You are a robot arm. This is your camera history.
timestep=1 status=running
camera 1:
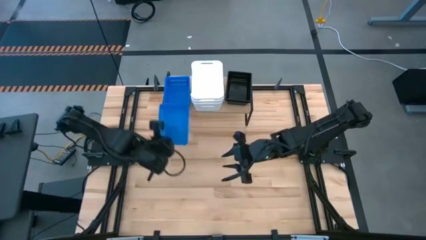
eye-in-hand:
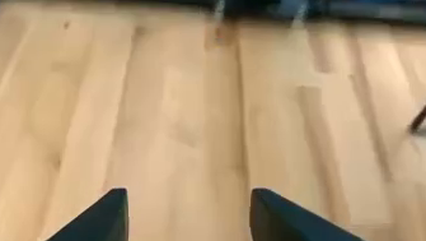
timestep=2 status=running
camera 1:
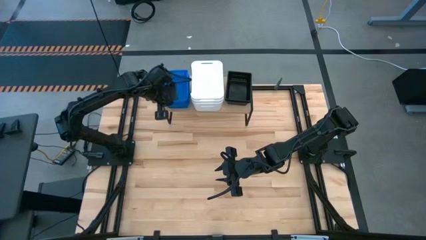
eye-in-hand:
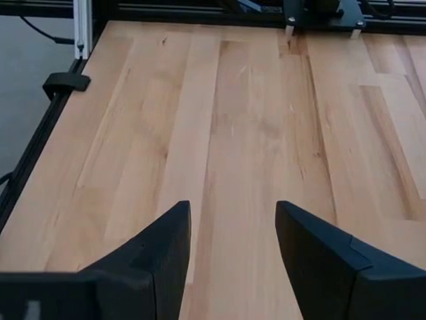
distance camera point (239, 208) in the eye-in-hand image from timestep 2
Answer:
29.8 cm.
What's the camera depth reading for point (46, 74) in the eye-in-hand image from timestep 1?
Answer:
46.6 cm.
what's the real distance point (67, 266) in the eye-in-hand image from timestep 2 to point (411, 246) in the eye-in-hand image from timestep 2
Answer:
32.8 cm.
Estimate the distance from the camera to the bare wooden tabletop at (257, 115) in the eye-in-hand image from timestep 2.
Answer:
37.3 cm.
